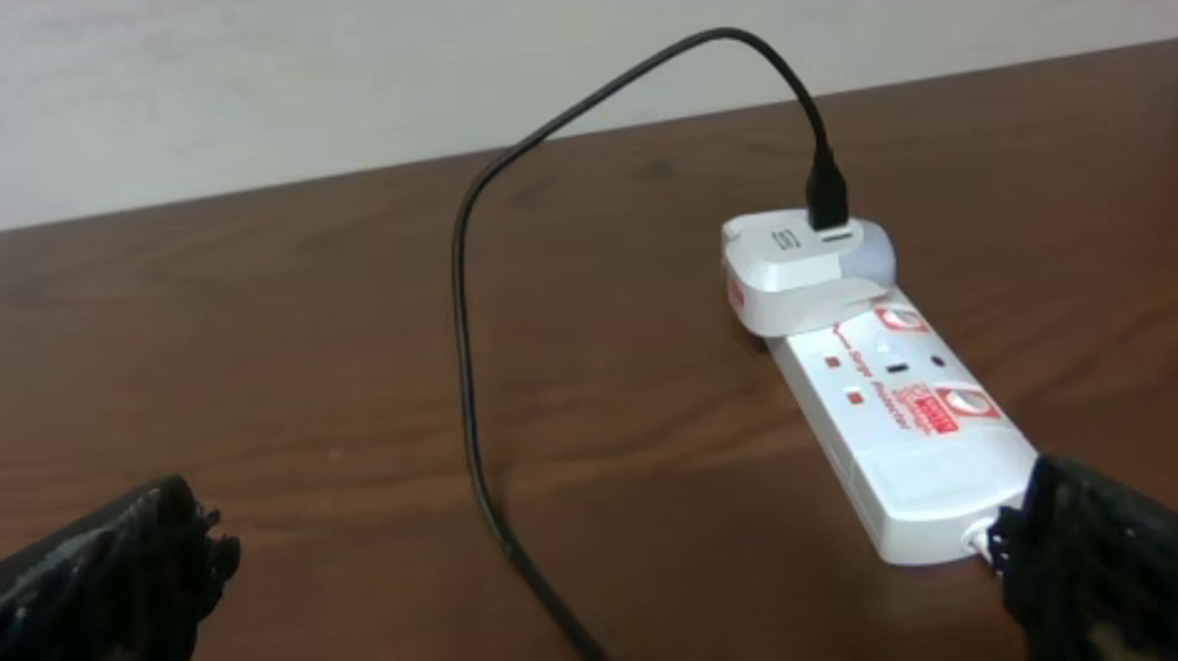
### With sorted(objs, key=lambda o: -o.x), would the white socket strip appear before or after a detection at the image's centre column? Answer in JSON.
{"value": "before"}

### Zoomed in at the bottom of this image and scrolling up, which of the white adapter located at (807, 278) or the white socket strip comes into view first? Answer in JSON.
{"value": "the white socket strip"}

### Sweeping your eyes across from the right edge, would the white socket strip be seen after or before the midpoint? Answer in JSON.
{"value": "before"}

